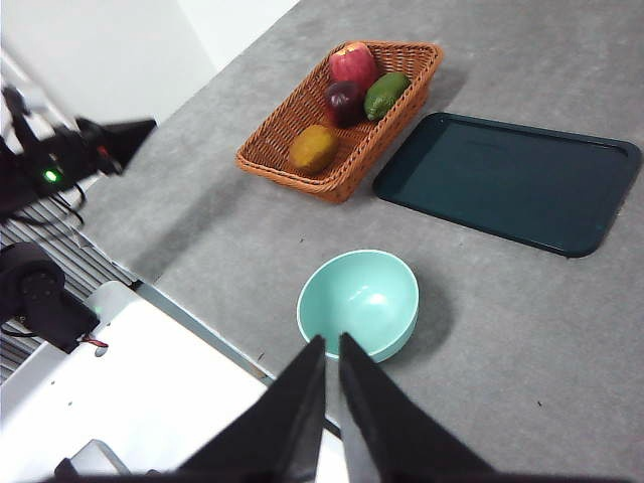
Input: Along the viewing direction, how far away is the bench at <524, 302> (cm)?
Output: It's 43.2 centimeters away.
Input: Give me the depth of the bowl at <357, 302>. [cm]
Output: Looks like 48.2 centimeters.
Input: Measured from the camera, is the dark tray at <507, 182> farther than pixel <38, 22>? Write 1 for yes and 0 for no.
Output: 0
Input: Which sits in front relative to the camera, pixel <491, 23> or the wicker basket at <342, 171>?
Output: The wicker basket at <342, 171> is closest.
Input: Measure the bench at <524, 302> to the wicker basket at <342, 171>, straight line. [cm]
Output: ~24.6 centimeters
